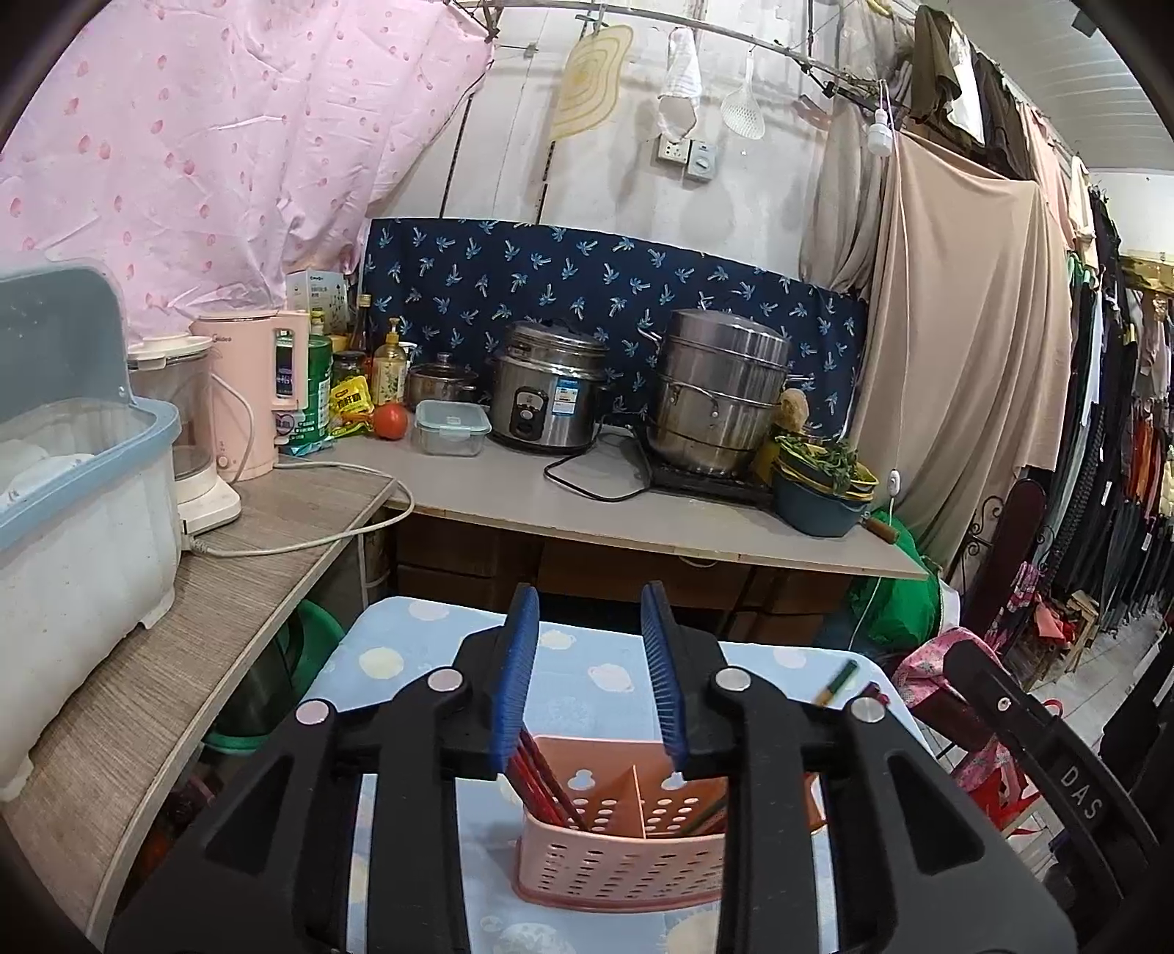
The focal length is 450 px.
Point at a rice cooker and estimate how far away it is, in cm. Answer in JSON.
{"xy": [548, 369], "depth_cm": 89.9}
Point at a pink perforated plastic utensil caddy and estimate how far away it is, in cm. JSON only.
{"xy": [633, 862], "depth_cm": 17.1}
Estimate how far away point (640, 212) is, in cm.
112.9
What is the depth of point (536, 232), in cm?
104.5
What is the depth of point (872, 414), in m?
1.09
